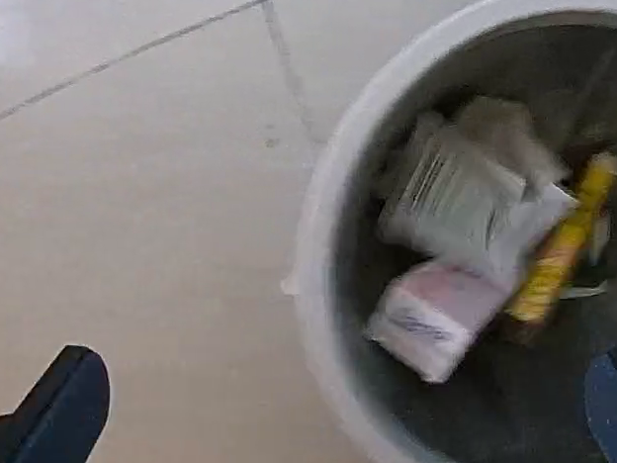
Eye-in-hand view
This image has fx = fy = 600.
**One statement says the yellow box at (562, 243) is right of the image centre; another says it is left. Which should be rejected, the second or the first? Format: JSON**
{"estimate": "the second"}

**Relative to the white-pink box at (428, 313), is steering to the left a move away from or toward it? Format: JSON**
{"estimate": "away from"}

